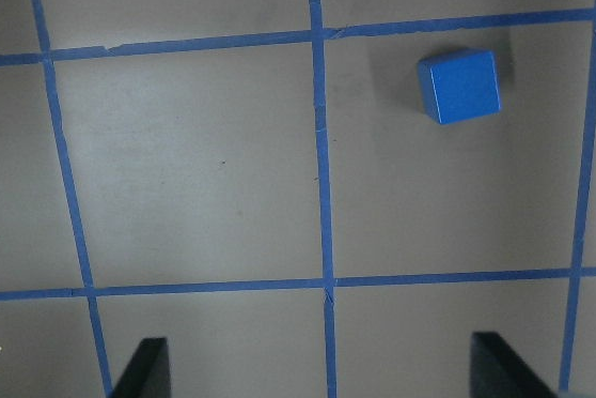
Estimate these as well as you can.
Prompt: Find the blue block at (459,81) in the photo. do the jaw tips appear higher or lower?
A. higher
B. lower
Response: B

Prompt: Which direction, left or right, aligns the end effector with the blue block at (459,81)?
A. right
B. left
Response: A

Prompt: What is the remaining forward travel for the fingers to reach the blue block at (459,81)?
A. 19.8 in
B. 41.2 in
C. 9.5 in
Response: C

